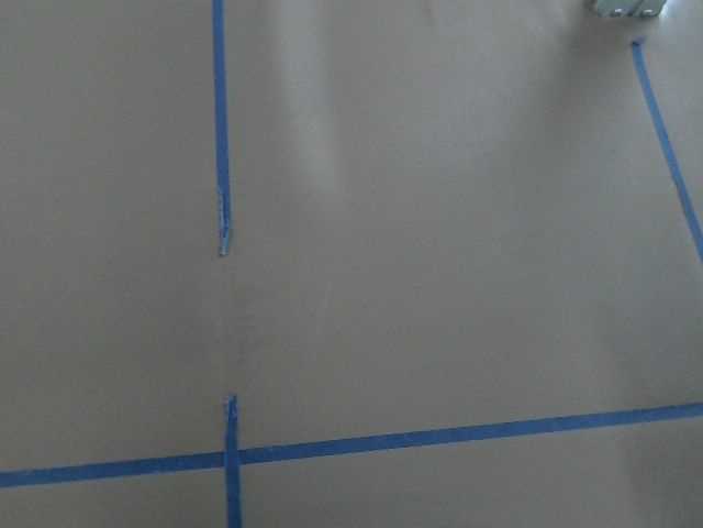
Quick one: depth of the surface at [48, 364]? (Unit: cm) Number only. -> 36
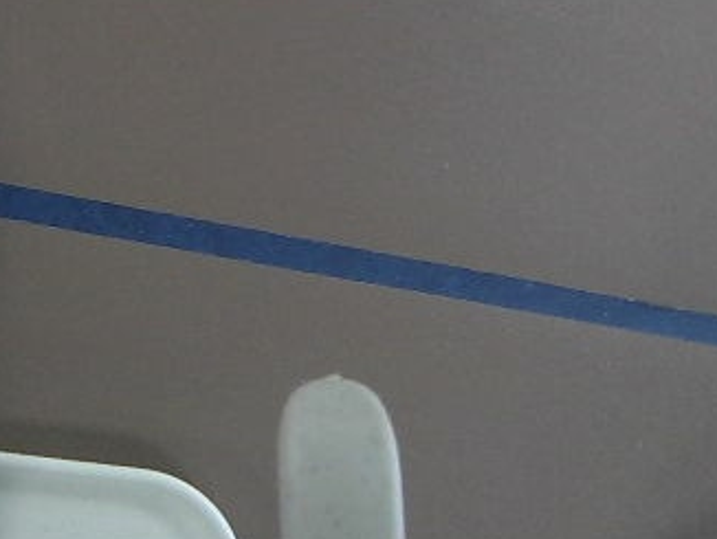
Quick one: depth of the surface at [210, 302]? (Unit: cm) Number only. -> 30
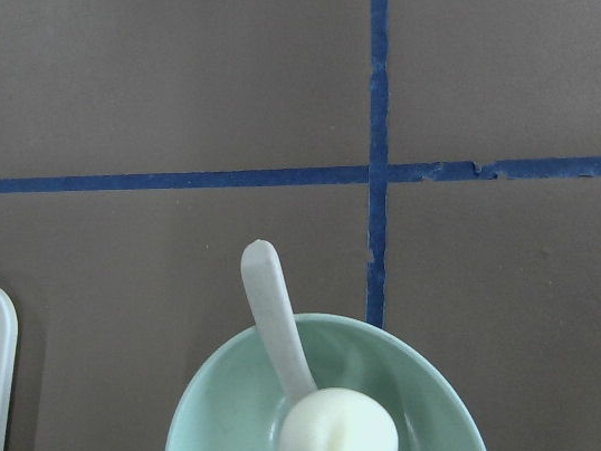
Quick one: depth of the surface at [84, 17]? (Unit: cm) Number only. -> 36
